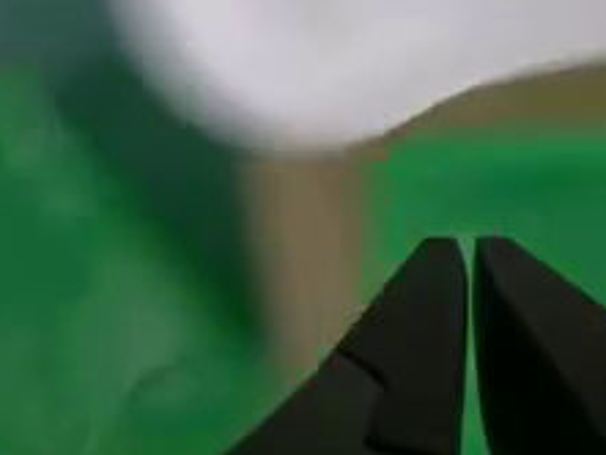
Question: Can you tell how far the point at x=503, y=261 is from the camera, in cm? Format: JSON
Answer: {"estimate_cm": 9.6}

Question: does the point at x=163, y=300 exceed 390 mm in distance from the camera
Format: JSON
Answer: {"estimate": false}

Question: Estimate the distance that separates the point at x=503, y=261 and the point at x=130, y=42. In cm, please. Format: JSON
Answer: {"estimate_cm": 15.9}

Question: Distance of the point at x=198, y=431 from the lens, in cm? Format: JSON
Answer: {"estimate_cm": 25.3}

